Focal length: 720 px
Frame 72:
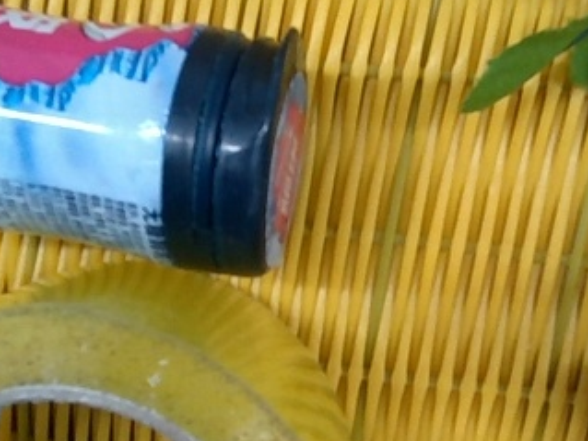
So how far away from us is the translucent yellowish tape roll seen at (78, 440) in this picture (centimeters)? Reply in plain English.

I'd estimate 19.1cm.

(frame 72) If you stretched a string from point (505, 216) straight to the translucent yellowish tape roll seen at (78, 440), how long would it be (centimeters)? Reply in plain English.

About 12.5cm apart.

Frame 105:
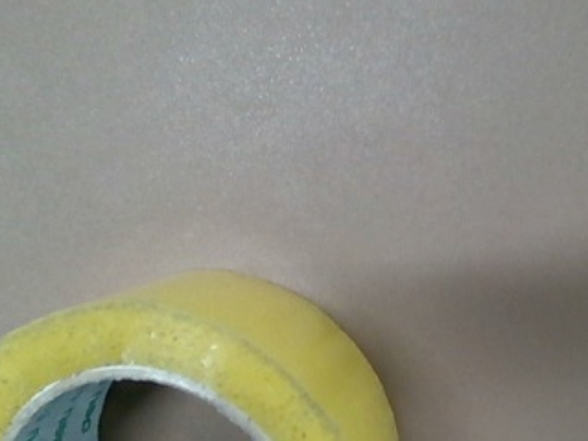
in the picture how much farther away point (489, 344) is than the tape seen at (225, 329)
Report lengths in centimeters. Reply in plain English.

by 3.4cm

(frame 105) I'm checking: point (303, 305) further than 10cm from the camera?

Yes.

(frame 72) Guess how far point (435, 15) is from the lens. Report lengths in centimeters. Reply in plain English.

It's roughly 16.3cm from the lens.

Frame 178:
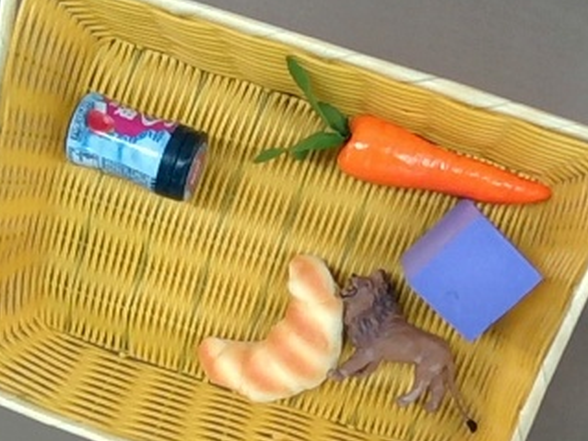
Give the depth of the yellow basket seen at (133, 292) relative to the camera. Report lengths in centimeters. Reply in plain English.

52.5cm from the camera.

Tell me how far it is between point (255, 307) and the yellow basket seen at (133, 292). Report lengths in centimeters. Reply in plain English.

About 8.9cm apart.

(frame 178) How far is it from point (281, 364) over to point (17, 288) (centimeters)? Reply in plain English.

19.7cm

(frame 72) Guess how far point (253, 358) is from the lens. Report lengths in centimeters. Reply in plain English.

Around 13.5cm.

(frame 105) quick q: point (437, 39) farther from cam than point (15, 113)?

No.

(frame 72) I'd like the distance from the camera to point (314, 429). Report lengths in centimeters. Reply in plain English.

Roughly 13.4cm.

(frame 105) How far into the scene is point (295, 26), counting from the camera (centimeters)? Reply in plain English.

Around 19.9cm.

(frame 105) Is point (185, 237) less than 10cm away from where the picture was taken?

No.

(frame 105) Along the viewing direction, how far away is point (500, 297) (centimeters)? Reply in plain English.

About 18.8cm from the camera.

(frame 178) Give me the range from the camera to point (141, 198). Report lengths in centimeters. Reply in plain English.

That's 51.1cm.

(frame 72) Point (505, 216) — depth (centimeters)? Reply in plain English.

Roughly 16.6cm.

